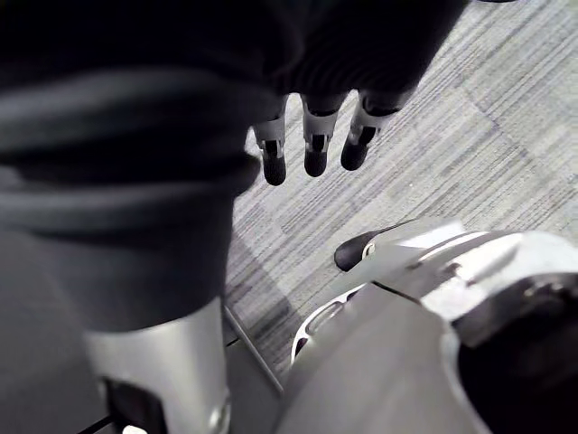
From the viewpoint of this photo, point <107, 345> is seven centimetres away.
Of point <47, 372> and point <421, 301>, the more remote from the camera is point <47, 372>.
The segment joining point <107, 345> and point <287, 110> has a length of sixty-six centimetres.
